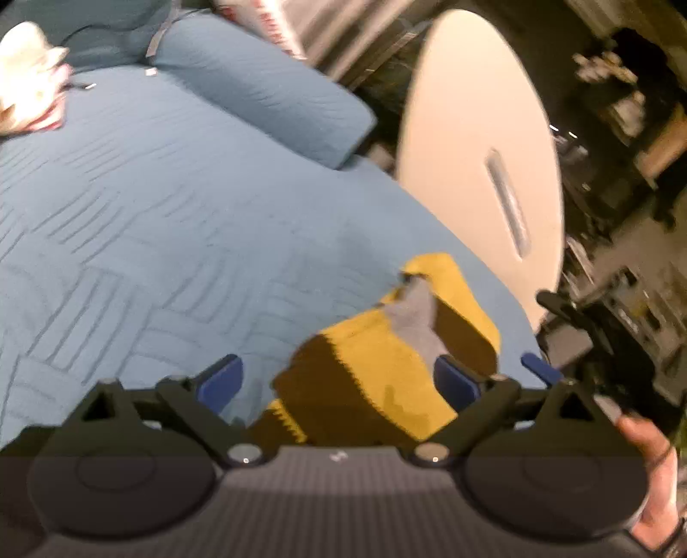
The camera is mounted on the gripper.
Operator: I'm checking: pixel (520, 257) further than 400mm from the camera? Yes or no?
Robot: yes
Operator: Tell me how far into the scene pixel (327, 26) sits, measured from the camera.
Robot: The scene depth at pixel (327, 26) is 1221mm.
Operator: More than 100mm between the camera and pixel (530, 442)? Yes or no?
Robot: no
Operator: Depth of pixel (573, 283) from the viewer?
Robot: Pixel (573, 283) has a depth from the camera of 2796mm.
Operator: Is pixel (315, 504) at less than 30mm from the camera? Yes or no?
Robot: no
Operator: I want to know how far pixel (95, 397) is from the camera.
Robot: From the viewpoint of this photo, pixel (95, 397) is 73mm away.
Operator: How far away does pixel (241, 454) sit from the point where this was shot?
Robot: Pixel (241, 454) has a depth from the camera of 64mm.
